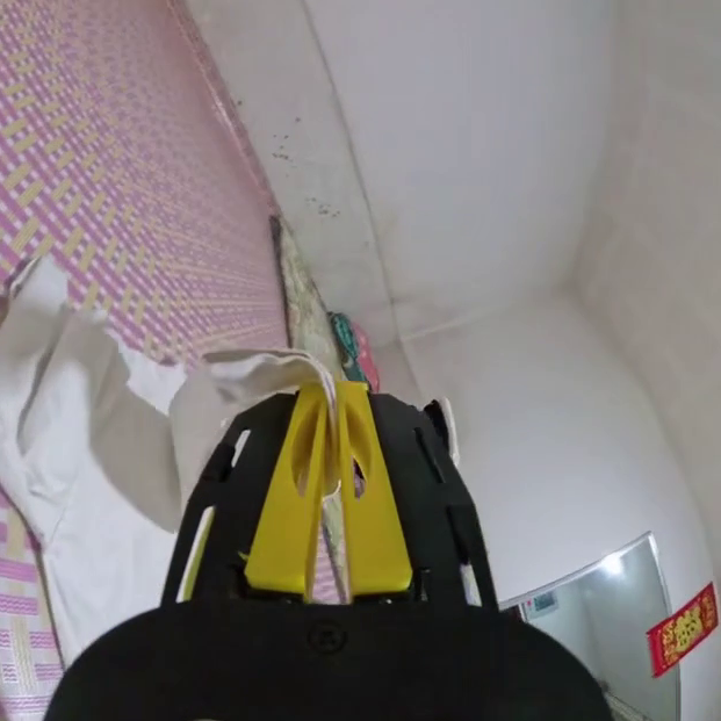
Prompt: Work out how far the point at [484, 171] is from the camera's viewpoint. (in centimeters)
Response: 197.0 centimeters or so.

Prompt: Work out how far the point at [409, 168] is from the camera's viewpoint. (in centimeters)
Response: 187.9 centimeters or so.

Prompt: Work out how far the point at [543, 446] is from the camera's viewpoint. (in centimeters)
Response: 249.9 centimeters or so.

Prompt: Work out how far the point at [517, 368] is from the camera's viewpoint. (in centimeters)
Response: 289.5 centimeters or so.

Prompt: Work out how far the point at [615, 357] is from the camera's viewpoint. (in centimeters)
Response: 267.5 centimeters or so.

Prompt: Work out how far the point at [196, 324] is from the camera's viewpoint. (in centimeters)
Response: 73.9 centimeters or so.

